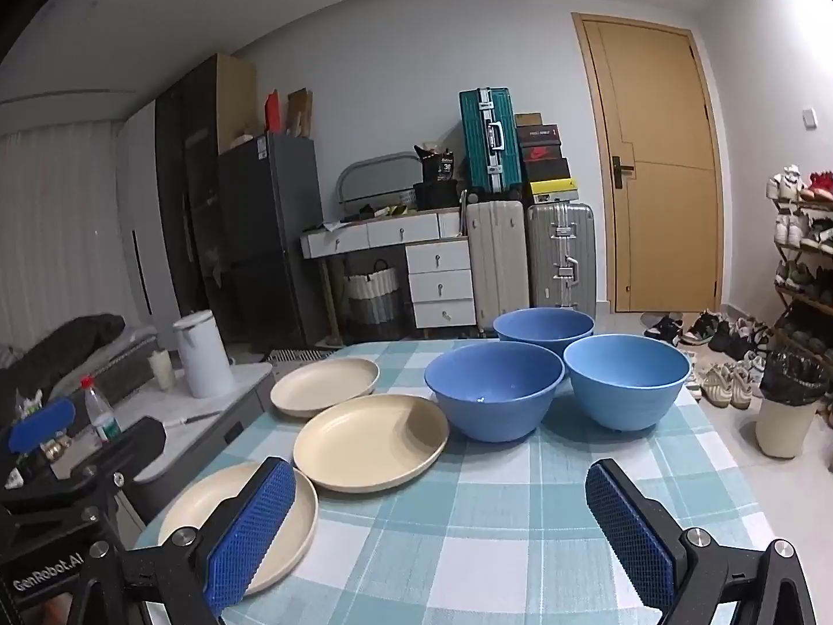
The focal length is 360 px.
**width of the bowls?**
around 0.149 m

